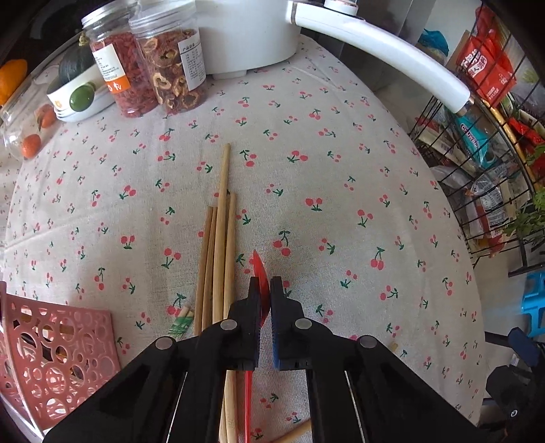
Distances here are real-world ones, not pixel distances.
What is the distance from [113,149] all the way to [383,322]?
0.975 feet

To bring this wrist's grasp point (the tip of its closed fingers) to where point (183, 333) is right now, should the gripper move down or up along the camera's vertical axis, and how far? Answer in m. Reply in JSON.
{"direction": "down", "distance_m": 0.034}

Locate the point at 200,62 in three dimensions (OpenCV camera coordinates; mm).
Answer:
(-63, -160, 144)

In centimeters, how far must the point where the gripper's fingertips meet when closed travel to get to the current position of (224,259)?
3.2

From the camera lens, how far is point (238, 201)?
15.6 cm

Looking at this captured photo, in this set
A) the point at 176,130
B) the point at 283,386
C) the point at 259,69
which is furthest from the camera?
the point at 259,69

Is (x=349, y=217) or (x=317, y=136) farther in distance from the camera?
(x=317, y=136)

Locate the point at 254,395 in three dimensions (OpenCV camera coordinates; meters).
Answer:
(-0.008, 0.112, 0.109)

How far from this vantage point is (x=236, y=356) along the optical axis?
0.222 ft

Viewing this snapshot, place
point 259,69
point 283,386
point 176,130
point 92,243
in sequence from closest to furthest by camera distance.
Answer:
point 283,386 → point 92,243 → point 176,130 → point 259,69

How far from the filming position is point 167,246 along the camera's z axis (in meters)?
0.141

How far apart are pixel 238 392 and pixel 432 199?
24.6cm

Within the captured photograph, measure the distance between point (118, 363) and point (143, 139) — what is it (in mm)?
204

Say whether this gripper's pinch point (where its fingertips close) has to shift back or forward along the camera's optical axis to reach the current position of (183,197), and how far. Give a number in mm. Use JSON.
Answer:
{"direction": "forward", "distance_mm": 23}

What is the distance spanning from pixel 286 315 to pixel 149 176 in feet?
0.516

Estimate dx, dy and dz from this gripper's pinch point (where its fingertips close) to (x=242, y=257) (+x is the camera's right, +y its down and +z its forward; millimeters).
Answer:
(-16, -16, 11)

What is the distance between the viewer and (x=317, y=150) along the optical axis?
175 millimetres

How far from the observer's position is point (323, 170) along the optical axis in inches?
6.64

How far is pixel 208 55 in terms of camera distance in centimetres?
15.9

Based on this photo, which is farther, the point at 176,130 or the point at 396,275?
the point at 176,130

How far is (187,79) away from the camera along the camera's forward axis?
5.89 inches

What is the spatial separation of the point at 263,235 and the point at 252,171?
2.15 inches

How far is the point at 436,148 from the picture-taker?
255mm

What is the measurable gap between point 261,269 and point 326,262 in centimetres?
4.7

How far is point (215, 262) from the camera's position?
0.134m

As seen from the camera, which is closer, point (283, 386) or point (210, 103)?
point (283, 386)

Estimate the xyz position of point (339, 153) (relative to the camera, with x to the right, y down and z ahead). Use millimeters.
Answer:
(67, -70, 176)
